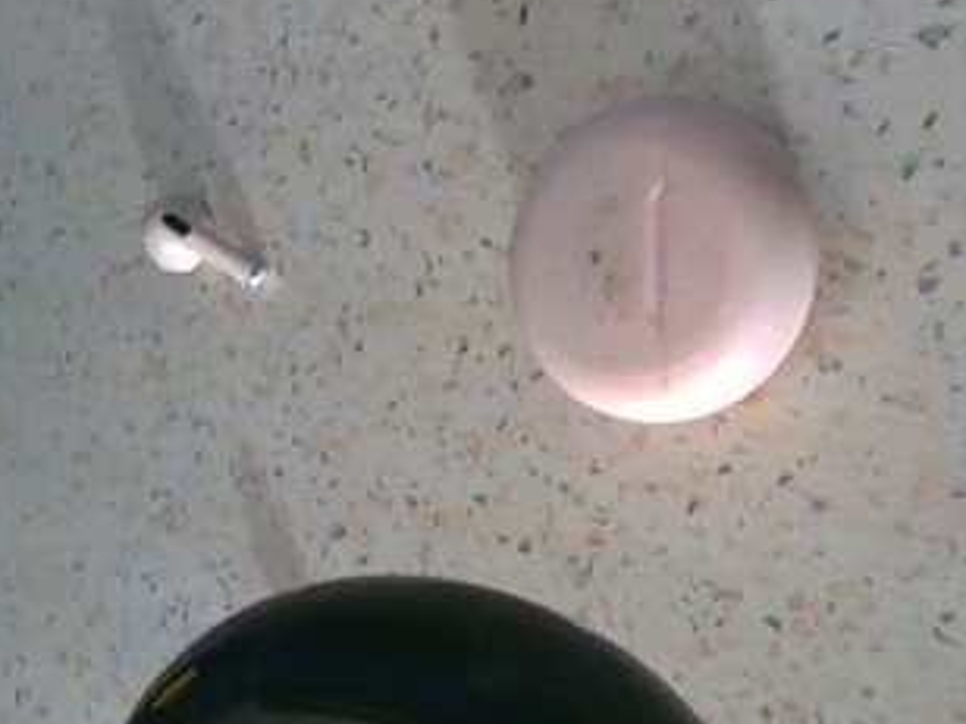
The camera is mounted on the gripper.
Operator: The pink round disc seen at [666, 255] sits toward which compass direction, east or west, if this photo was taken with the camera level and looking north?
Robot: east
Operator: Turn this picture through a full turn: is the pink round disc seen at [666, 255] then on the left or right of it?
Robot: right
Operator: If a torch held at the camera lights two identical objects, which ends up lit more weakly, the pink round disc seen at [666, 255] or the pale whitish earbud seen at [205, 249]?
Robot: the pale whitish earbud
